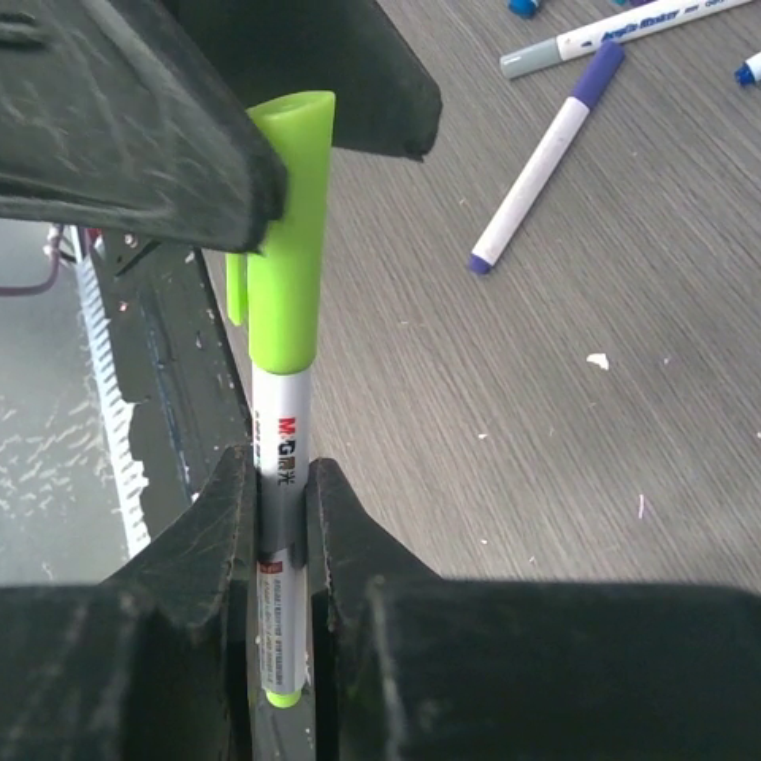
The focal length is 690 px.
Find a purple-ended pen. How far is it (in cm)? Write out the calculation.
Location: (603, 64)
Edge pixels: (474, 272), (617, 44)
Size in pixels = √((617 − 474)² + (272 − 44)²) = 269 px
Real size ≈ 12.3 cm
Distance = focal length × real size ÷ size in pixels = 690 × 12.3 ÷ 269 = 31.6 cm
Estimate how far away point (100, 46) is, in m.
0.083
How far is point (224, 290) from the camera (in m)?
0.468
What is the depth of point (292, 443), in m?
0.119
